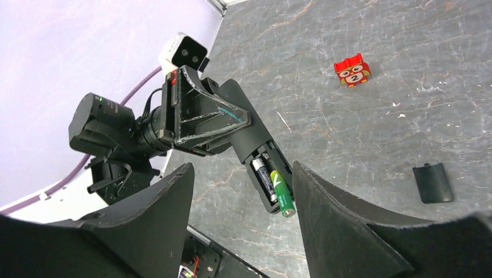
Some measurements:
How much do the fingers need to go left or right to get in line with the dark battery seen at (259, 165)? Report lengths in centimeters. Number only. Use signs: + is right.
+1.4
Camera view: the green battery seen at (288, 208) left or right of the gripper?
right
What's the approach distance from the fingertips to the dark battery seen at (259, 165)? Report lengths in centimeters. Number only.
4.4
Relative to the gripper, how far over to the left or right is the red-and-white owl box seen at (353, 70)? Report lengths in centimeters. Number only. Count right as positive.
+19.8
